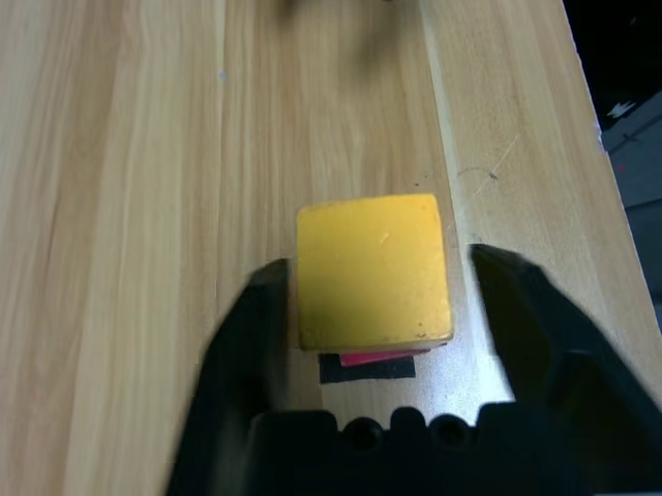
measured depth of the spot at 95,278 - 9.8 in
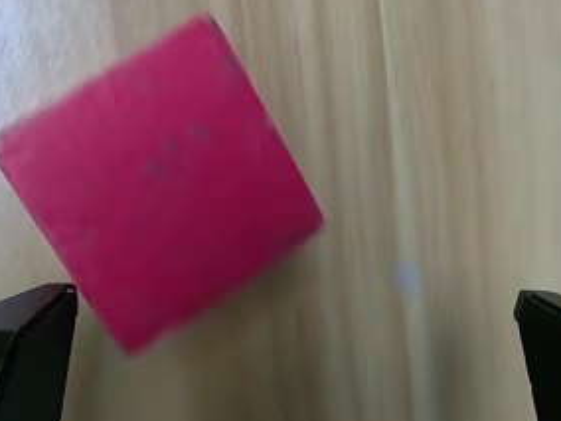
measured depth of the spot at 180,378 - 6.7 in
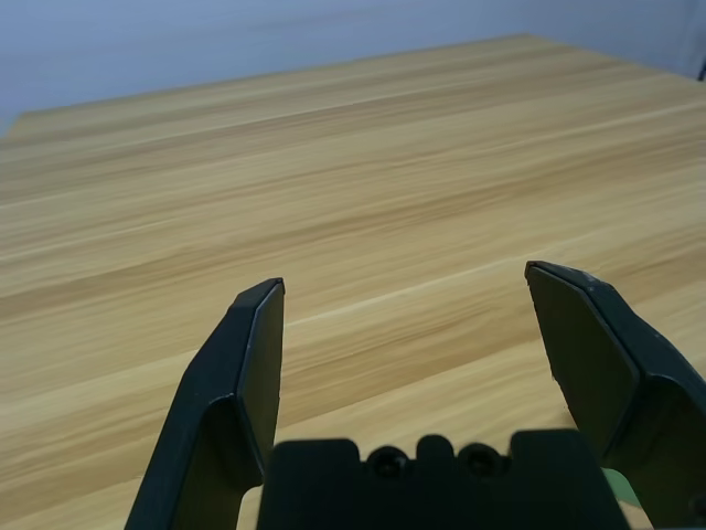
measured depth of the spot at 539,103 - 21.7 in
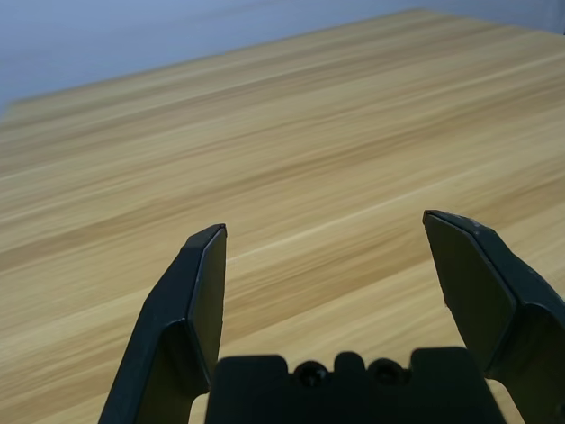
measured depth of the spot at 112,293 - 10.9 in
